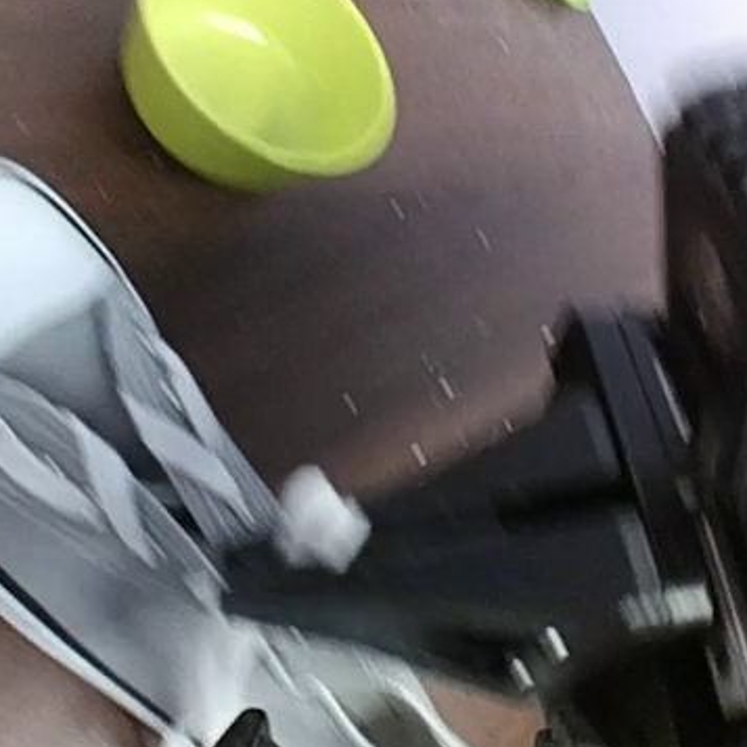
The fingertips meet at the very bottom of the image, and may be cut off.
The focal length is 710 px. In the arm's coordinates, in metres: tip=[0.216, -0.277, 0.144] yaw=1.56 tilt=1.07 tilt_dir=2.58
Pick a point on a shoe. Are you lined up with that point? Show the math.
Shoe: pixel (42, 440)
Going straight down, the gripper lands at: (123, 696)
Gap right in the image ≈ -0.038 m
Gap up in the image ≈ 0.059 m
Image right, in the arm's axes = (cos(yaw), sin(yaw)) = (cos(1.56), sin(1.56)) = (0.011, 1.000)
Image up, in the arm's axes = (-sin(yaw), cos(yaw)) = (-1.000, 0.011)
Move = gap right * image right + gap up * image up = -0.038 * (0.011, 1.000) + 0.059 * (-1.000, 0.011) = (-0.059, -0.037) m
Target = tip + move = (0.216, -0.277) + (-0.059, -0.037) = (0.157, -0.314) m
Distance to move = sqrt((-0.059)^2 + (-0.037)^2) = 0.070 m
Lined up (within 0.02 m)? 0.070 >= 0.02, so no
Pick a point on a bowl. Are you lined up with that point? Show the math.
Bowl: pixel (256, 74)
Going straight down, the gripper lands at: (123, 696)
Gap right in the image ≈ 0.016 m
Gap up in the image ≈ 0.243 m
Image right, in the arm's axes = (cos(yaw), sin(yaw)) = (cos(1.56), sin(1.56)) = (0.011, 1.000)
Image up, in the arm's axes = (-sin(yaw), cos(yaw)) = (-1.000, 0.011)
Move = gap right * image right + gap up * image up = 0.016 * (0.011, 1.000) + 0.243 * (-1.000, 0.011) = (-0.243, 0.019) m
Target = tip + move = (0.216, -0.277) + (-0.243, 0.019) = (-0.027, -0.258) m
Distance to move = sqrt((-0.243)^2 + 0.019^2) = 0.244 m
Lined up (within 0.02 m)? 0.244 >= 0.02, so no
